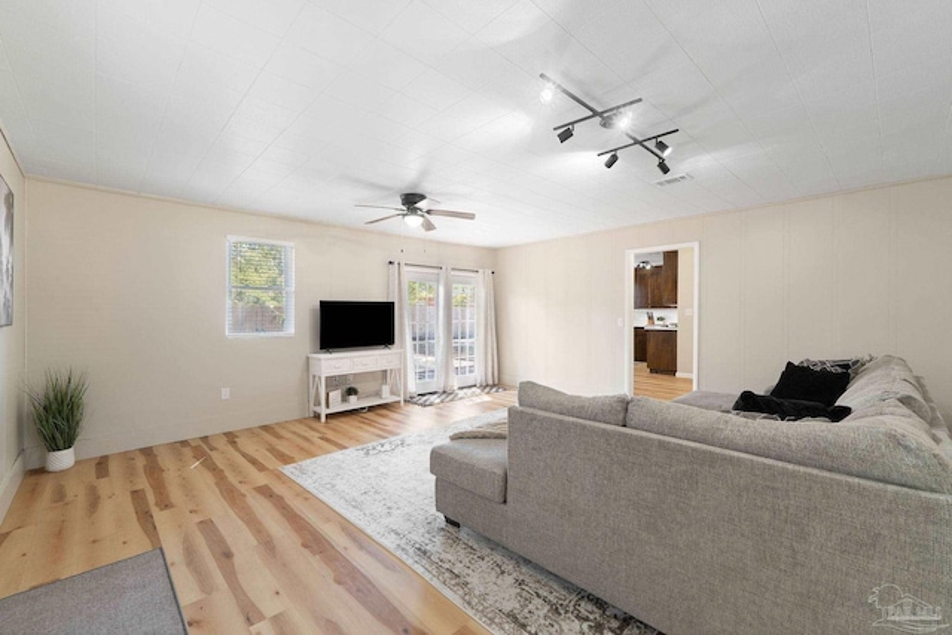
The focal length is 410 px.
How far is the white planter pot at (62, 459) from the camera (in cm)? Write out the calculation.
Endpoints: (45, 459), (75, 459)
Actual size: about 25.4 cm
Apparent size = 75 - 45 = 30 px
Distance from the camera = focal length * actual size / apparent size = 410 * 25.4 / 30 = 347.1 cm
